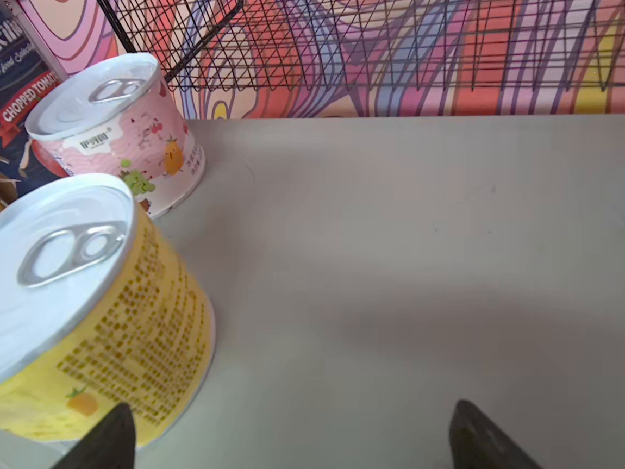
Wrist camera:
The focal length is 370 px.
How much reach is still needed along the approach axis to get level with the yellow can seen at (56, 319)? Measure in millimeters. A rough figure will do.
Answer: 12 mm
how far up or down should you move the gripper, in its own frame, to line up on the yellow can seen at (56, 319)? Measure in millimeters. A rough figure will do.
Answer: 23 mm up
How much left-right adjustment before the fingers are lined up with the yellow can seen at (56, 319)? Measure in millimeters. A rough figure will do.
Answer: 57 mm to the left
